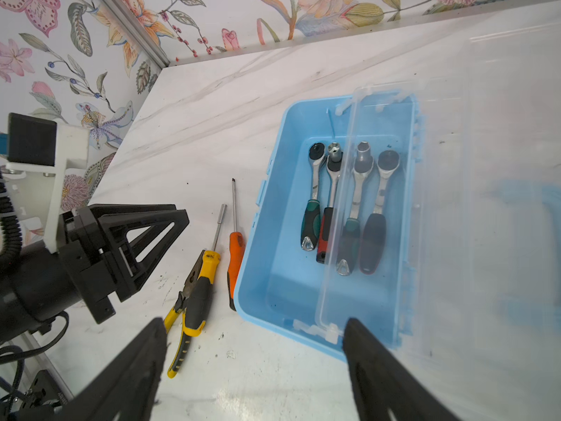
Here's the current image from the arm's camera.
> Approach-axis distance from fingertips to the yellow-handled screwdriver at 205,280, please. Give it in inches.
Approximately 8 inches.
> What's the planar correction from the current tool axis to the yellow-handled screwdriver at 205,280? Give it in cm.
6 centimetres left; 16 centimetres down.
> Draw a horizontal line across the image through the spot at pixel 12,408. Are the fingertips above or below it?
Above.
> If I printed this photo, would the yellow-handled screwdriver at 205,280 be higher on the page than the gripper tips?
Yes.
